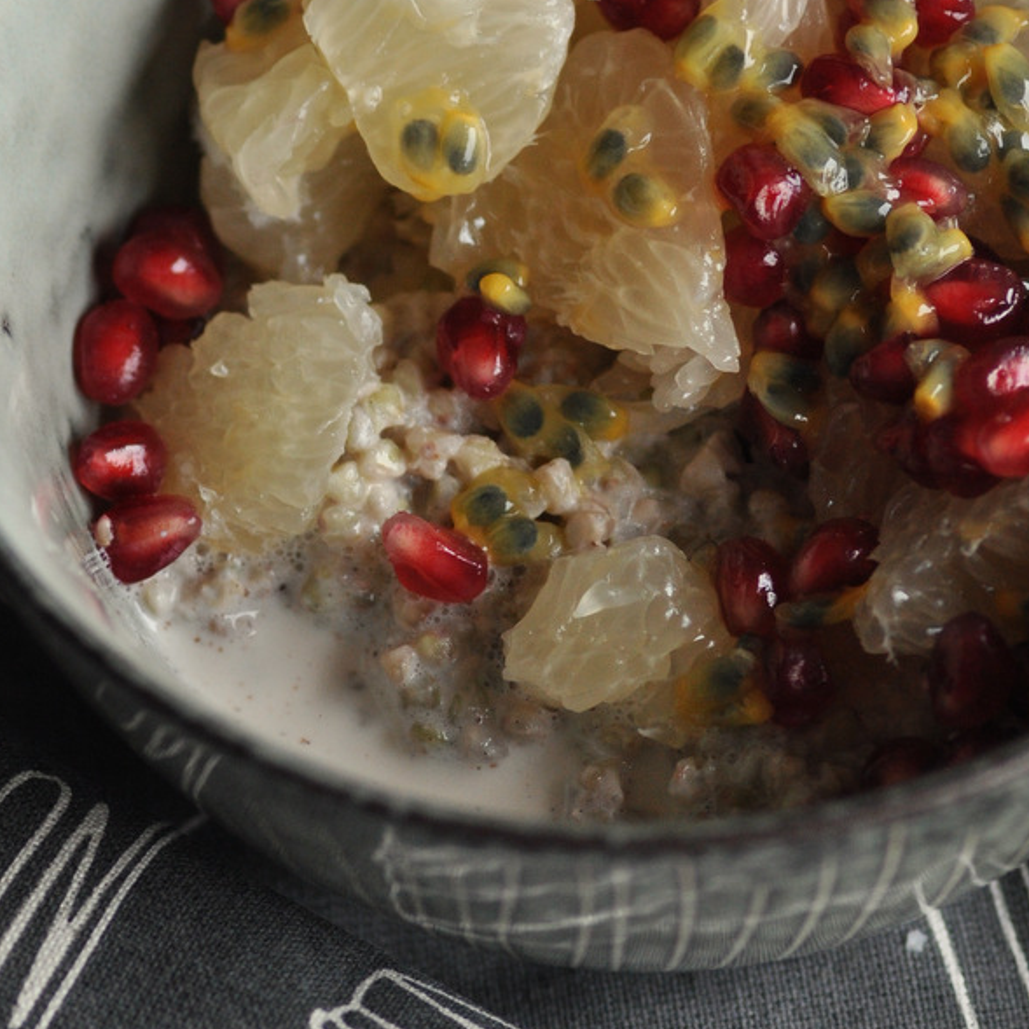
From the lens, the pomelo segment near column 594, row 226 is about 30.1 centimetres away.
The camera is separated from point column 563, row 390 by 30.6 centimetres.
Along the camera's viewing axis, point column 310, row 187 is 31.2 centimetres out.
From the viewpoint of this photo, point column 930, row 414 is 28.2 centimetres away.
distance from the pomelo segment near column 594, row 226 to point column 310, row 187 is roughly 3.2 centimetres
